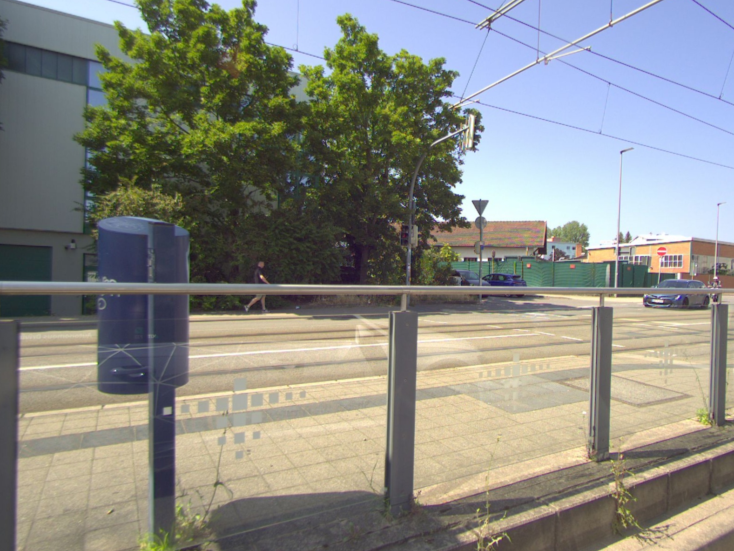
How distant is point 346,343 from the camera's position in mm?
7607

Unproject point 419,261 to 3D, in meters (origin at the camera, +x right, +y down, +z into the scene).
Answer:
(2.76, -0.74, 24.09)

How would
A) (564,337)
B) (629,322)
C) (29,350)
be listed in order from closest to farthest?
(29,350) → (564,337) → (629,322)

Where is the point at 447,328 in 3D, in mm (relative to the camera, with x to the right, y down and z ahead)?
(1709, 1082, 9681)

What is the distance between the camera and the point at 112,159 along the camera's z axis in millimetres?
15212

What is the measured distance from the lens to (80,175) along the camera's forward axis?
1599cm

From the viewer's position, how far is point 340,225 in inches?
753

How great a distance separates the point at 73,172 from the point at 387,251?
13.2 metres

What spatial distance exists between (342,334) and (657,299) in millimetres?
19923

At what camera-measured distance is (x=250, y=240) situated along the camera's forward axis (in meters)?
16.0

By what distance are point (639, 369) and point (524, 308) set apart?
12949 millimetres

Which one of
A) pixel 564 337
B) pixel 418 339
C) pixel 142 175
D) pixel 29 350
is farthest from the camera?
pixel 142 175

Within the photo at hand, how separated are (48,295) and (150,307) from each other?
20.7 m

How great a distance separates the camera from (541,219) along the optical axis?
170 ft

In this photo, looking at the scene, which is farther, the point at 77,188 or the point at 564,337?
the point at 77,188

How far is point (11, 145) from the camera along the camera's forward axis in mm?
17875

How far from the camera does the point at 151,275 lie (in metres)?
1.47

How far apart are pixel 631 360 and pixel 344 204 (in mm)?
12991

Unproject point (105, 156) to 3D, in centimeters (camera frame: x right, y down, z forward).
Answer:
(-871, -382, 1561)

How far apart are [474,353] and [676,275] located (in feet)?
160

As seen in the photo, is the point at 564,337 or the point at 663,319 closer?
the point at 564,337

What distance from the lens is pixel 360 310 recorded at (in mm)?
15781

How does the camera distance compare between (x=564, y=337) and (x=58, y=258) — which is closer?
(x=564, y=337)
